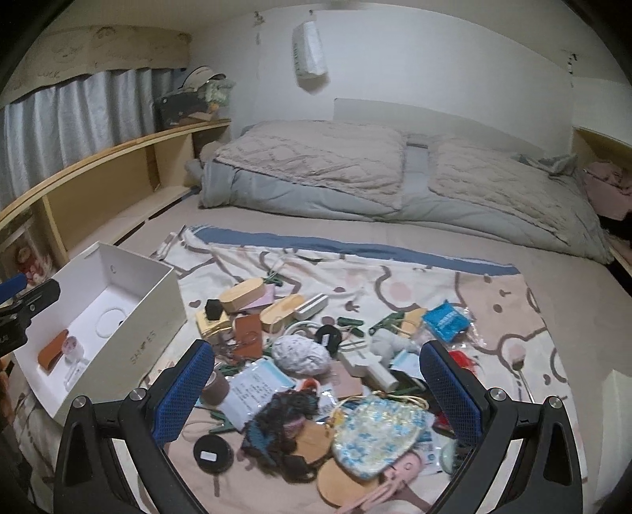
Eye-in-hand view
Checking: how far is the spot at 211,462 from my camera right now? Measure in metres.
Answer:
That's 0.19 m.
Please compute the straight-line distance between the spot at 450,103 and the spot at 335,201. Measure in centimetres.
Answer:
About 78 cm apart.
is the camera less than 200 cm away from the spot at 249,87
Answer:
yes
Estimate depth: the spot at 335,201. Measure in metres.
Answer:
Its depth is about 0.76 m.
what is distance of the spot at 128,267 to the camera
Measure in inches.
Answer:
14 in, roughly.
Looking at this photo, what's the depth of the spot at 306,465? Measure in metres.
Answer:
About 0.19 m from the camera.
